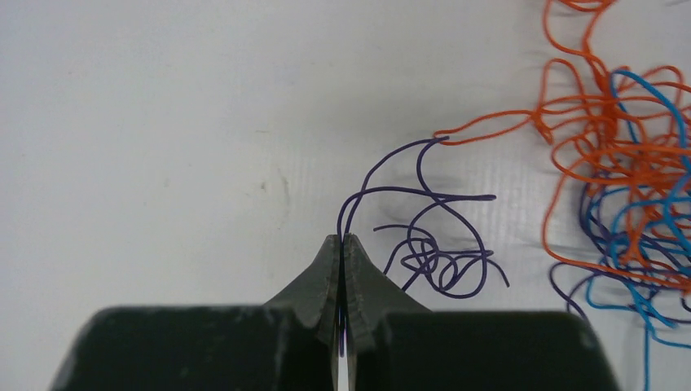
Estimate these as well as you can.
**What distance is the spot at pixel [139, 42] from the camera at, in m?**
Looks like 0.255 m.

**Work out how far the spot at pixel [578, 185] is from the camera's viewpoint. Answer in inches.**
Roughly 7.5 in.

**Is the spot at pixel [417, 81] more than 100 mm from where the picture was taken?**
Yes.

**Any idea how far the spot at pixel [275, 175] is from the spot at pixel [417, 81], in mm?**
Around 107 mm, point to point.

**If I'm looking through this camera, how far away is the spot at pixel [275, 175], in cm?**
About 23.4 cm.

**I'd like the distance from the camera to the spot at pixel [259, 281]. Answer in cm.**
24.2 cm or so.

